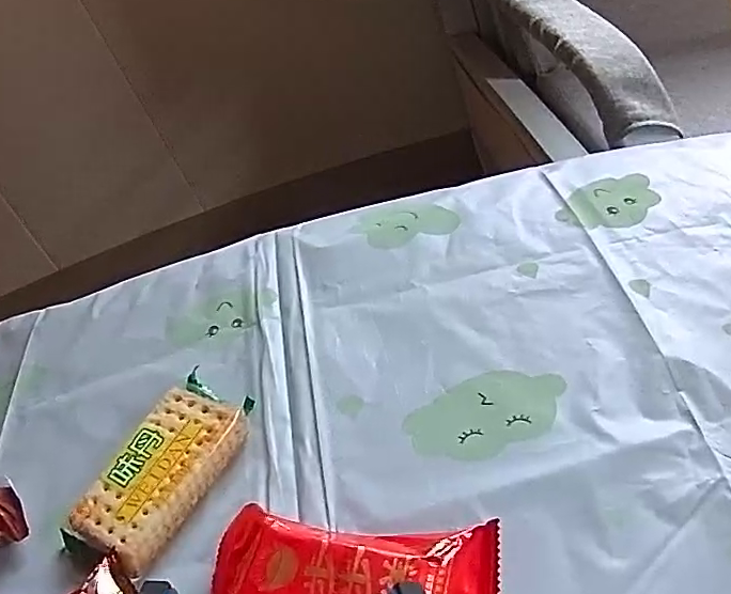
Prompt: What's the depth of the point at (78, 223) in this frame? Tell me briefly.
Response: Roughly 138.1 centimeters from the viewpoint.

Prompt: How far back from the lens is the point at (100, 75)? Tell me briefly.
Response: 117.3 centimeters.

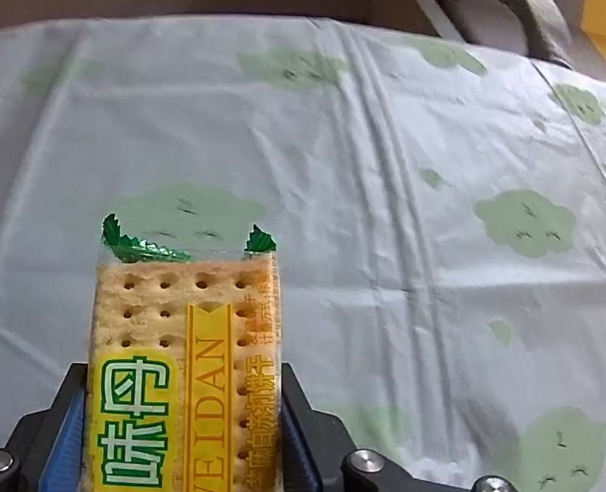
Prompt: What's the depth of the point at (369, 209) in this frame? Tell me briefly.
Response: Roughly 21.5 centimeters from the viewpoint.

Prompt: How far back from the lens is the point at (129, 185)? Tell me briefly.
Response: 20.3 centimeters.

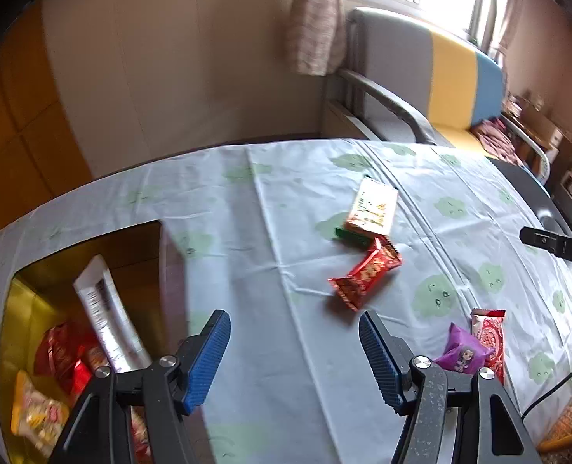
Prompt: What's the depth of the point at (250, 294) in this frame? Tell me briefly.
Response: Roughly 20.3 centimeters from the viewpoint.

Prompt: How far back from the lens is the point at (134, 123)? Tell me briefly.
Response: 97.8 centimeters.

